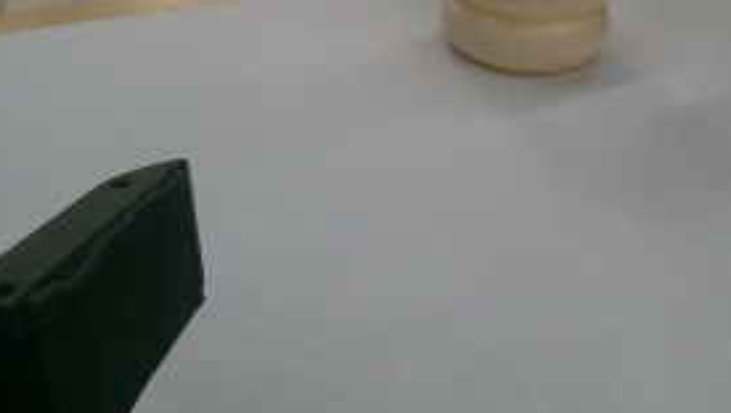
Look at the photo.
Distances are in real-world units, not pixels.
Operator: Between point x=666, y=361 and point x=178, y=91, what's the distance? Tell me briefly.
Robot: My estimate is 256 mm.
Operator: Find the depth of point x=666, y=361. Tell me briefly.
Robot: It's 173 mm away.
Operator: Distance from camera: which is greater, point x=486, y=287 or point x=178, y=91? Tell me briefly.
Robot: point x=178, y=91
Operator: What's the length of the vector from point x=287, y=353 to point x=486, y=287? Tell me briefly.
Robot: My estimate is 69 mm.
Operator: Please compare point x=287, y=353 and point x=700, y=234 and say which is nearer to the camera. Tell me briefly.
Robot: Point x=287, y=353, by the look of it.
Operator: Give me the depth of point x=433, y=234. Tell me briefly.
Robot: Its depth is about 220 mm.
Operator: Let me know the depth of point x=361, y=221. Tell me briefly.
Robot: It's 225 mm away.
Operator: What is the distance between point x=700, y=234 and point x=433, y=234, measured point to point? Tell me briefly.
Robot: Straight line: 107 mm.
